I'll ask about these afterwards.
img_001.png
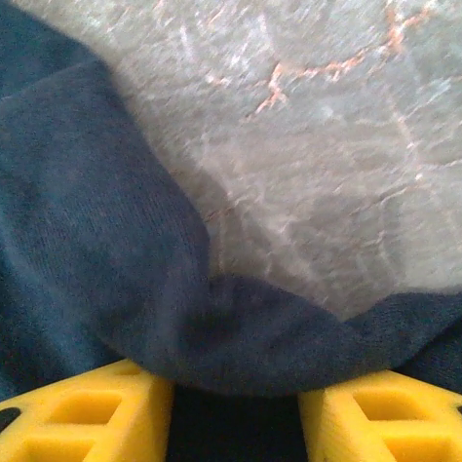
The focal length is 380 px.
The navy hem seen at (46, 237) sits 2.2 inches from the gripper's fingertips.
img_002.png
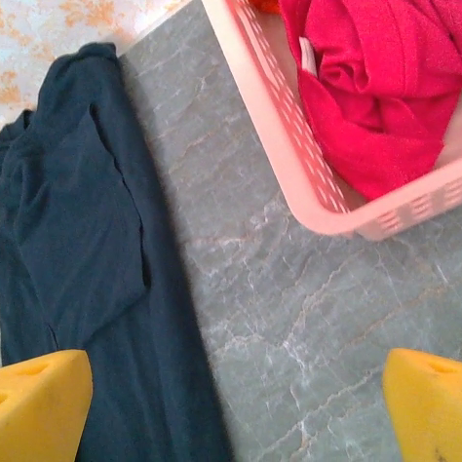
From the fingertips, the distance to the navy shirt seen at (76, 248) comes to 10.2 inches.
